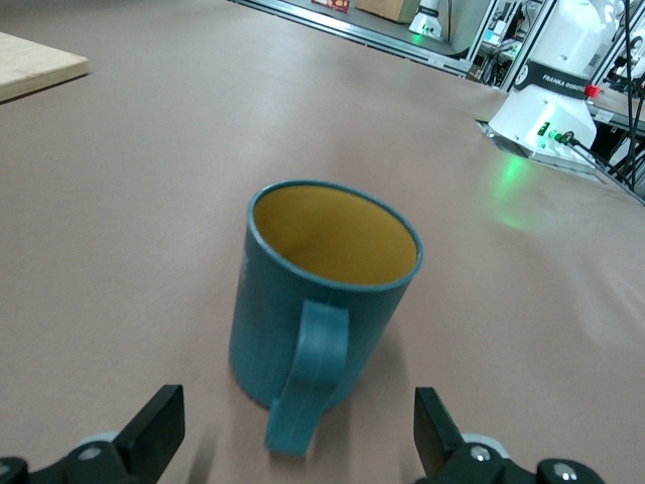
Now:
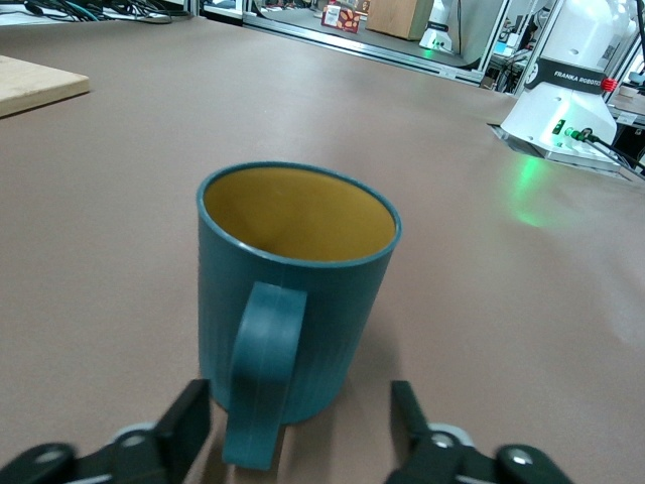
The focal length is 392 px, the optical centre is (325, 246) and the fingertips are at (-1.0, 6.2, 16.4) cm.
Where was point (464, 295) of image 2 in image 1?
[455, 295]
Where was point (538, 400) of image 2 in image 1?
[521, 394]
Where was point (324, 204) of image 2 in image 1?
[347, 219]
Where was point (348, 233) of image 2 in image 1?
[368, 246]
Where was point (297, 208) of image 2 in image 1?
[323, 221]
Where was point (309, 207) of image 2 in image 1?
[334, 221]
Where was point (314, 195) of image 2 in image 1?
[340, 210]
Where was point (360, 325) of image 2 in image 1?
[382, 332]
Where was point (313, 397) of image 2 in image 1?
[336, 393]
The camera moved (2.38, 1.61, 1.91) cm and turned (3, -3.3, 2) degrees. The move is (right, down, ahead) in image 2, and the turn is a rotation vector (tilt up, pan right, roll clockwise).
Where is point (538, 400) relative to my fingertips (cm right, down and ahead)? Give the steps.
In image 1: (521, 394)
Lens distortion: small
Without the rotation = (521, 394) rotated by (-3, 3.3, -2) degrees = (561, 415)
Parallax in x = 561 - 538 = 23 px
Pixels from centre = 561 - 325 = 236 px
Depth = (focal length * move right - pixels from centre * move ahead) / parallax = (392 * 2.38 - 236 * 1.91) / 23 = (932.96 - 450.76) / 23 = 482.2 / 23 = 21.0 cm
Right of the camera ~ 11.6 cm
Down from the camera ~ 8.4 cm
From the fingertips = (right, down, depth) - fingertips = (11.6, 8.4, 21.0) - (-1.0, 6.2, 16.4) = (12.6, 2.2, 4.6) cm
Between the fingers? no
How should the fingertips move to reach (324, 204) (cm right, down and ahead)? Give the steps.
In image 1: (347, 219)
Lens distortion: small
Without the rotation = (347, 219) rotated by (-3, 3.3, -2) degrees = (369, 238)
Parallax in x = 369 - 324 = 45 px
Pixels from centre = 369 - 325 = 44 px
Depth = (focal length * move right - pixels from centre * move ahead) / parallax = (392 * 2.38 - 44 * 1.91) / 45 = (932.96 - 84.04) / 45 = 848.92 / 45 = 18.9 cm
Right of the camera = (x - centre x) * depth / focal length = (324 - 325) * 18.9 / 392 = 0.0 cm
Down from the camera = (y - centre y) * depth / focal length = (204 - 246) * 18.9 / 392 = -2.0 cm
From the fingertips = (right, down, depth) - fingertips = (0.0, -2.0, 18.9) - (-1.0, 6.2, 16.4) = (1.0, -8.2, 2.5) cm
Between the fingers? no
